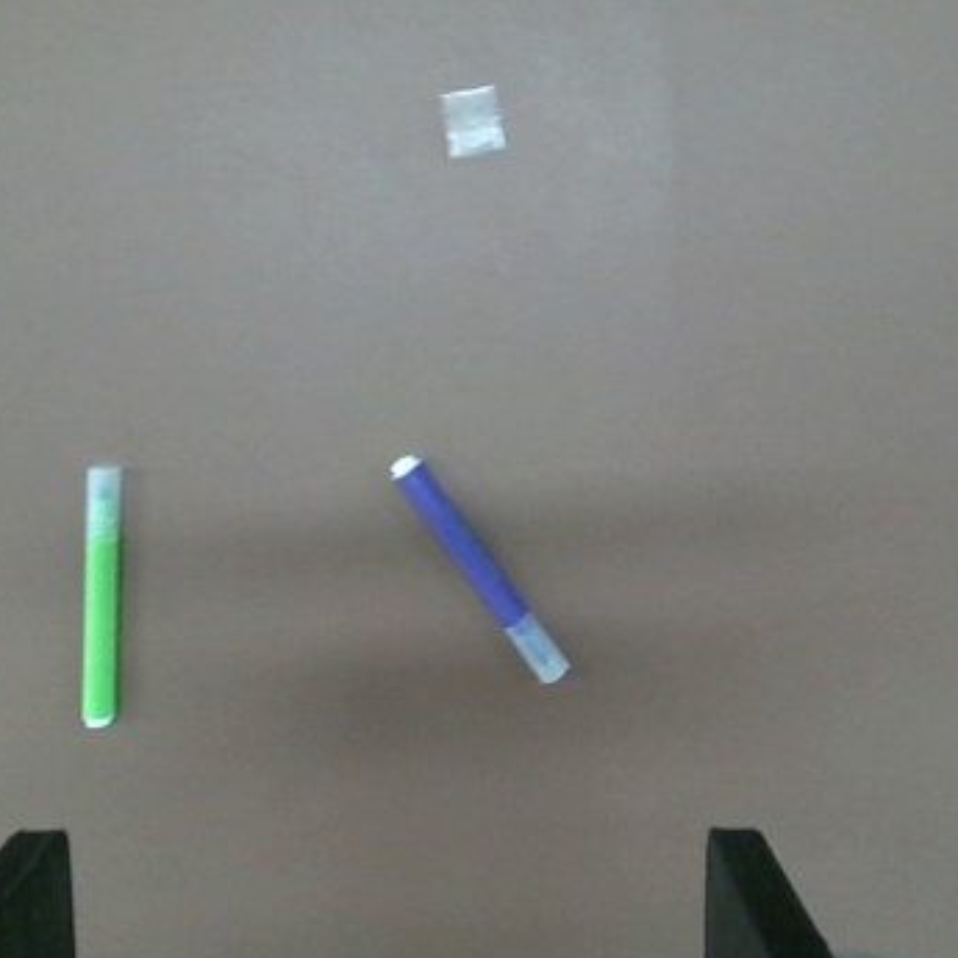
Compared with the spot now at the image centre, does the green pen at (101, 479) slip out of the picture later or earlier when the camera turns left?
A: earlier B: later
Answer:
B
To wedge a folded napkin into the gap between the green pen at (101, 479) and the purple pen at (409, 470), which side of the purple pen at (409, 470) should it go against, from the camera's view: right or left?
A: left B: right
Answer:
A
